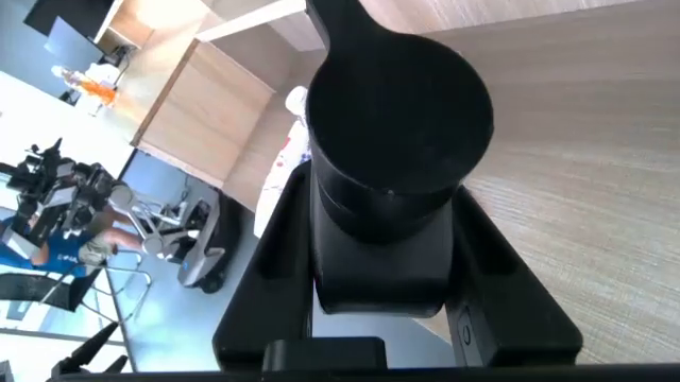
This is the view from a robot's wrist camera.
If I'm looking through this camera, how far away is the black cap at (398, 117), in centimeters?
6.0cm
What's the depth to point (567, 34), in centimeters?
48.6cm
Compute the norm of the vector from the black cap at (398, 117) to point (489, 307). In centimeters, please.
4.6cm
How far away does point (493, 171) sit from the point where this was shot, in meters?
0.468m
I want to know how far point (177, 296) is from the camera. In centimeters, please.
248.6cm
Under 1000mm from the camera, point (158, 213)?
nope
